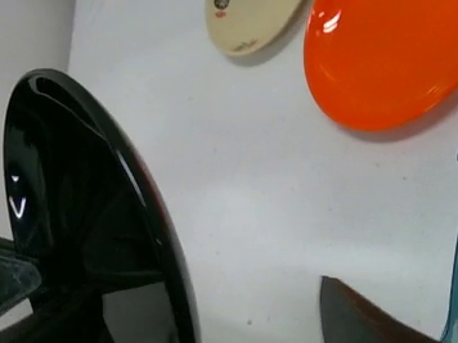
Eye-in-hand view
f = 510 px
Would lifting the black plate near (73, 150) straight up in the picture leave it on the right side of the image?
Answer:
no
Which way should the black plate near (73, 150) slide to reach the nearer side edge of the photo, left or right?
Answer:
left
